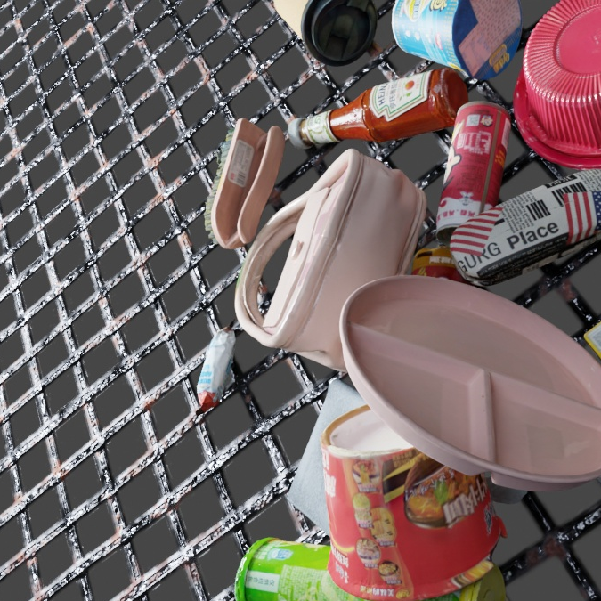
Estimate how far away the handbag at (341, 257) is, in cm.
79.3
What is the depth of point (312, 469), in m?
0.703
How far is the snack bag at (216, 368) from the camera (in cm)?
83.9
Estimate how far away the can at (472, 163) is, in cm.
76.4
